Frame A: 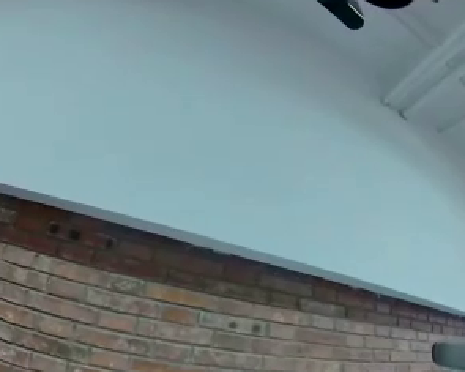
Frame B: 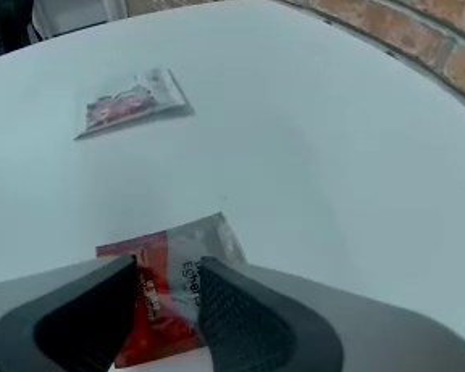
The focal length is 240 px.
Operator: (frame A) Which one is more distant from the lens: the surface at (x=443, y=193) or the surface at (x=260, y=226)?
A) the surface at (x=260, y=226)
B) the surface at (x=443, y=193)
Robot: B
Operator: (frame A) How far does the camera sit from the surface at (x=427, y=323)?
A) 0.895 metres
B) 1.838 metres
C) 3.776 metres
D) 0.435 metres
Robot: A
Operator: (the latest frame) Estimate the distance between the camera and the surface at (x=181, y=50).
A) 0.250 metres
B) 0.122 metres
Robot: A
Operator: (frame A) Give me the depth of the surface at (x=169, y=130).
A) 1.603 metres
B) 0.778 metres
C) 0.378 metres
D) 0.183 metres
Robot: B
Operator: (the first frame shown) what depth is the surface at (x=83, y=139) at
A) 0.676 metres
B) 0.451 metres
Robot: A
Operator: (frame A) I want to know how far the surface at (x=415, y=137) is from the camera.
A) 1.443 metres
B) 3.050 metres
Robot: A
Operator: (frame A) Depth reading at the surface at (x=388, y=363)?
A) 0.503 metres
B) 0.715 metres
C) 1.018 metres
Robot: B
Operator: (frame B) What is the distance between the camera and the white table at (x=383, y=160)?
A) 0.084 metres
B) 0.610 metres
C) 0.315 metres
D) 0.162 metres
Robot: D
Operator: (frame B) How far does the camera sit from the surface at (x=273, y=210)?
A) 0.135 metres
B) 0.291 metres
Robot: A
